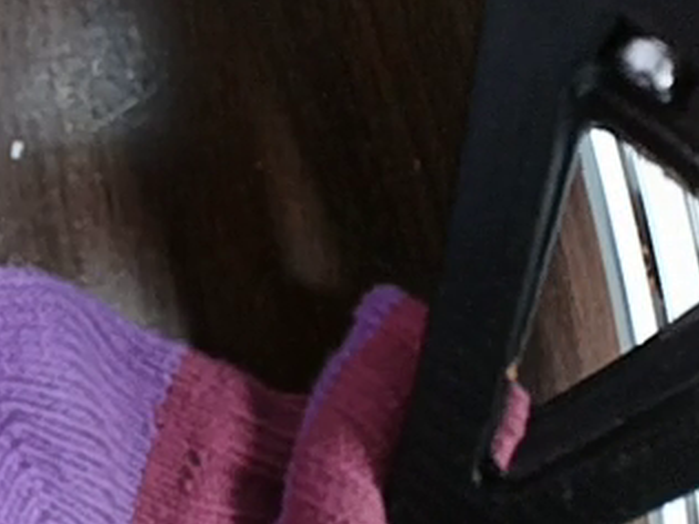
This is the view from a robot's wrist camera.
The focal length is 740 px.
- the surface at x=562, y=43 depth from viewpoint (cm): 6
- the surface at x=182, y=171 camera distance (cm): 10
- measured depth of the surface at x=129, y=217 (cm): 10
